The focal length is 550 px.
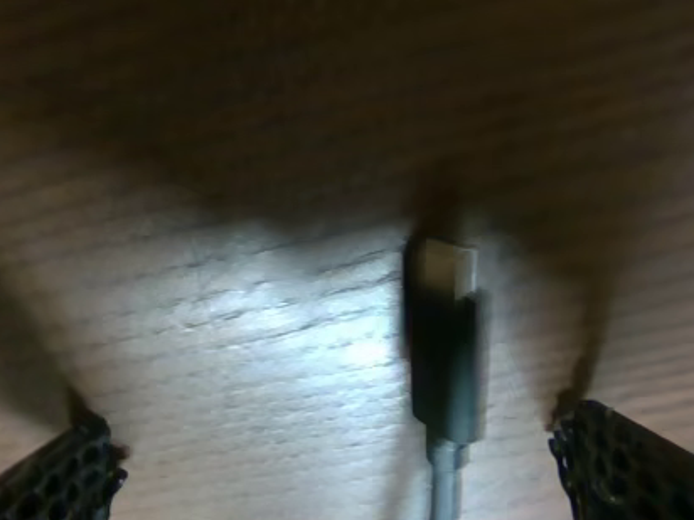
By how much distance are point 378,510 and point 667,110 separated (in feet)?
0.29

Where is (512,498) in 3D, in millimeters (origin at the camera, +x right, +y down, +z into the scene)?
(34, 49, 113)

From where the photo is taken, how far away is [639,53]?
0.07 meters

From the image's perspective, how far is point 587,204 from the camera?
0.07m

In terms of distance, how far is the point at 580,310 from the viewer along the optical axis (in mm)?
86

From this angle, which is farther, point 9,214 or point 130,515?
point 130,515

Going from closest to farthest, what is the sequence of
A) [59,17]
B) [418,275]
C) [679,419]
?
[59,17]
[418,275]
[679,419]

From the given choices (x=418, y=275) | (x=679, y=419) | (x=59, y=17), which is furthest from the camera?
(x=679, y=419)

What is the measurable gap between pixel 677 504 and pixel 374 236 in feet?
0.17

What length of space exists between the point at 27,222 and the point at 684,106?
8.4cm

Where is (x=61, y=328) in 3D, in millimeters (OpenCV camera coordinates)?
(-42, 10, 78)

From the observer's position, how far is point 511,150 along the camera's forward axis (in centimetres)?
7.0

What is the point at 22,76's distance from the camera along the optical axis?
5.9 centimetres

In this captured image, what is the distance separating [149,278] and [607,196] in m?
0.06

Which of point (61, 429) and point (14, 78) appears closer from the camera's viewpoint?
point (14, 78)

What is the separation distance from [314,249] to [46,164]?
35 millimetres

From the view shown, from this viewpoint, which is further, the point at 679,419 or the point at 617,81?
the point at 679,419

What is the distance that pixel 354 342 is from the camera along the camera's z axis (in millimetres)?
85

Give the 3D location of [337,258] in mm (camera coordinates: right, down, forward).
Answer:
(-1, 0, 76)

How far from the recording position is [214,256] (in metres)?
0.07

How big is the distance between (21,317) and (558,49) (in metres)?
0.08

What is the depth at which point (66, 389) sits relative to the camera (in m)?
0.09

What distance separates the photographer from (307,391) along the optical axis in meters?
0.09
